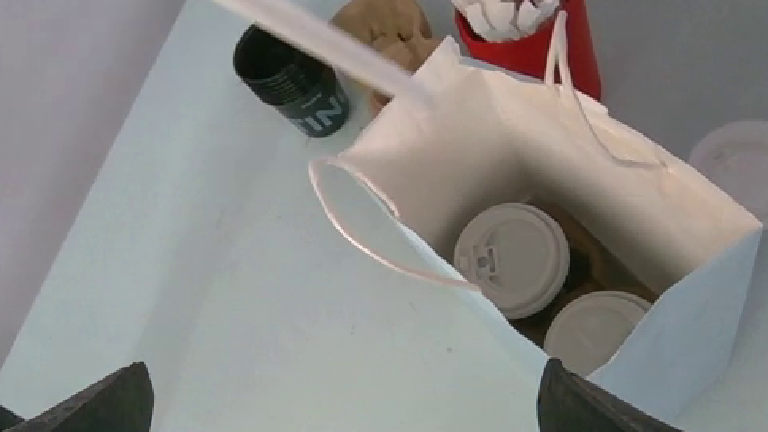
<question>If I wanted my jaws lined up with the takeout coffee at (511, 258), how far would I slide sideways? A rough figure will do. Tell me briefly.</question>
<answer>127 millimetres right.</answer>
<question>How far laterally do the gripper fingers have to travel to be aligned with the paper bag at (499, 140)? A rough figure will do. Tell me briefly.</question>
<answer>Best guess: 114 millimetres right.</answer>
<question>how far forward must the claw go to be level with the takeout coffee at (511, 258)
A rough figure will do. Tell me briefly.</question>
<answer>276 millimetres or so.</answer>
